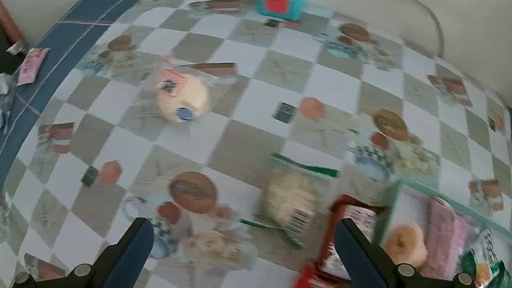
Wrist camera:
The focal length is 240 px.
* **the round wrapped bun at 183,100 grip opening (cm):** 6
* **more distant of the tray at 395,195 / the round wrapped bun at 183,100:** round wrapped bun
* **measured depth of the checkered counter at 251,74 (cm):** 29
